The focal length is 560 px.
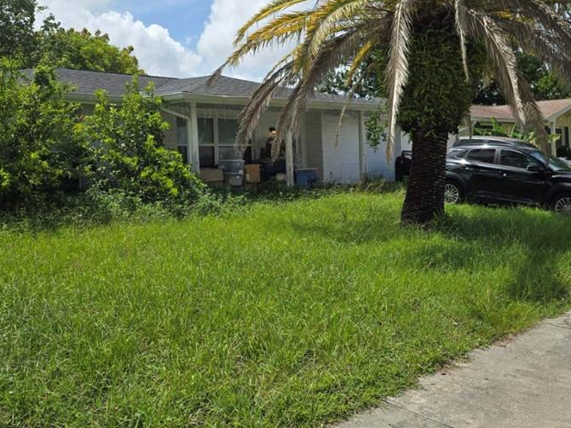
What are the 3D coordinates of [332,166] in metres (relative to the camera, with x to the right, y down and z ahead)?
(1.56, -1.61, 18.65)

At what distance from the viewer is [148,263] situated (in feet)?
20.6

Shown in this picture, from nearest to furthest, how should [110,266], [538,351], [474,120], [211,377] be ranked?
[211,377] → [538,351] → [110,266] → [474,120]

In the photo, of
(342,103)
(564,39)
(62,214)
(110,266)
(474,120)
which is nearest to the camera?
(110,266)

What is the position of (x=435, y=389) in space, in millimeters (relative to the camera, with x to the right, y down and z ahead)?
(1073, 1255, 4119)

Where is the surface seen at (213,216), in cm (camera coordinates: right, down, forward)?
(-136, 3, 1053)

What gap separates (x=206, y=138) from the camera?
16.4 m

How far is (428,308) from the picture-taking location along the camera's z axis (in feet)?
17.4

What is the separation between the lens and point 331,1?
8614 millimetres

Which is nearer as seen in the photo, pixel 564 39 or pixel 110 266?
pixel 110 266

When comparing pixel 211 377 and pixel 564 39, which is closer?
pixel 211 377

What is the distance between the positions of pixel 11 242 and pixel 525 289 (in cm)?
646

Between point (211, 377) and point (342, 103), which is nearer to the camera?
point (211, 377)

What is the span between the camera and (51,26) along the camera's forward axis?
2813 centimetres

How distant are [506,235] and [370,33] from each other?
3.89 m

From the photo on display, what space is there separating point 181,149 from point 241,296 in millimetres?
11505

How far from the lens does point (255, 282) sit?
568 cm

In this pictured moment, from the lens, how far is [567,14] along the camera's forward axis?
28.7ft

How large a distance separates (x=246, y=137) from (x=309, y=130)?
30.0 feet

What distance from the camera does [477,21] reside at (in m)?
7.91

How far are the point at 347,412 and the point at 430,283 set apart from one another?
2.59m

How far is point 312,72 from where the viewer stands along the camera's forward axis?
8968 millimetres

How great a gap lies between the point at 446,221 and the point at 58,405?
7.20 meters
